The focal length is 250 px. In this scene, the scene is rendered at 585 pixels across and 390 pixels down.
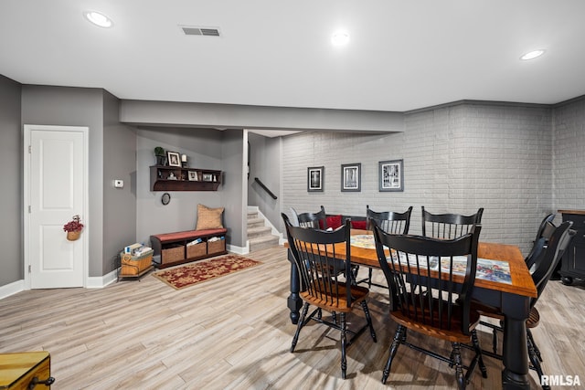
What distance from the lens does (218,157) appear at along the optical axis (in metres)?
5.30

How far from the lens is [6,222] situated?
2.96 metres

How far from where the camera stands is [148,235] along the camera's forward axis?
4.25 meters

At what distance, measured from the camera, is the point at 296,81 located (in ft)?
9.84

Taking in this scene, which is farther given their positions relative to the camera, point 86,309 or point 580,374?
point 86,309

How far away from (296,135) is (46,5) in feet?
14.3

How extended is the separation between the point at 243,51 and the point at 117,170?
262 cm

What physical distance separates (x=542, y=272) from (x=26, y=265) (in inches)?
201

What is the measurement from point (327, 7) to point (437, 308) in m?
2.27

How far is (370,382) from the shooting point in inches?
64.3

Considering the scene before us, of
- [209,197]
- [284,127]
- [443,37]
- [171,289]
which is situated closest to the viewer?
[443,37]

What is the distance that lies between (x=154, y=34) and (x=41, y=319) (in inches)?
115

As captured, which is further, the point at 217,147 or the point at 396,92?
the point at 217,147

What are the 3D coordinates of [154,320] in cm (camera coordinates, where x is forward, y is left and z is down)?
(243, 136, 123)

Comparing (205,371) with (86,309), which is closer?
(205,371)

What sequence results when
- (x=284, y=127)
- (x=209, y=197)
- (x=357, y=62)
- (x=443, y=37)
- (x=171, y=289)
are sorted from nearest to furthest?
(x=443, y=37) → (x=357, y=62) → (x=171, y=289) → (x=284, y=127) → (x=209, y=197)

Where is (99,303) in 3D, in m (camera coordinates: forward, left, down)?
(2.79, 2.18, 1.23)

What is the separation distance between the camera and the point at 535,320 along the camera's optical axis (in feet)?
5.13

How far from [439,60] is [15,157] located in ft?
16.4

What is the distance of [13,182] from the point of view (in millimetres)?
3025

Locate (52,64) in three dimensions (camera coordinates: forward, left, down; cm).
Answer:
(261, 253, -138)

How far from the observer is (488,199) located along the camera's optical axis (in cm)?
374

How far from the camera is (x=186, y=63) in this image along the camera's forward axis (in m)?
2.59
